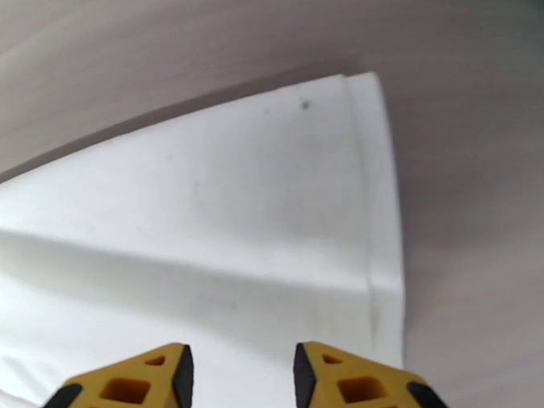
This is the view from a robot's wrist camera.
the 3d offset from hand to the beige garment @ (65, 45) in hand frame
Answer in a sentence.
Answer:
Move the gripper 0.093 metres to the left, 0.085 metres up and 0.096 metres forward.
